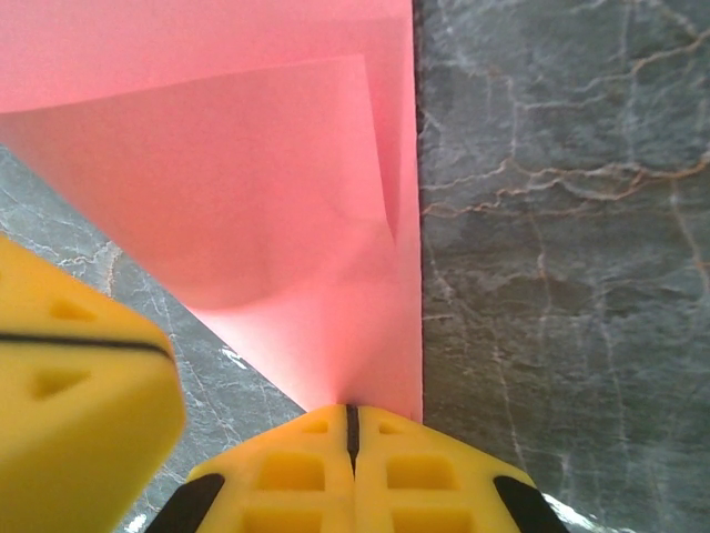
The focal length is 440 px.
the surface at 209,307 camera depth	3.9 inches.
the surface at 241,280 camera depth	3.6 inches.
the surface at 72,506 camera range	1.9 inches.
